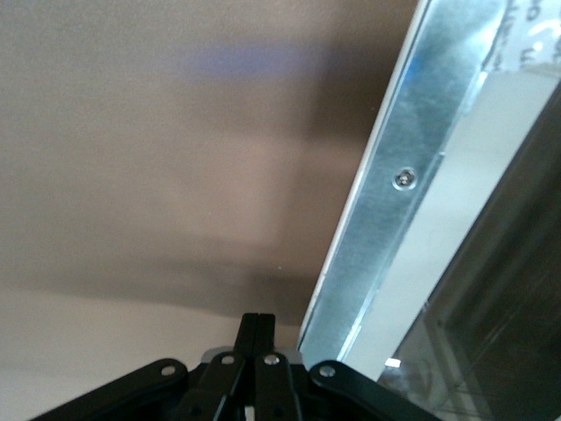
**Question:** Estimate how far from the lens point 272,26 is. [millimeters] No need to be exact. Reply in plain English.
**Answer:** 113 mm, roughly.

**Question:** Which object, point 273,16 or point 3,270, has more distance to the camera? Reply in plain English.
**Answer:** Point 3,270.

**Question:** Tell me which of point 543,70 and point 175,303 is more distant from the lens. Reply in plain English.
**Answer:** The more distant is point 175,303.

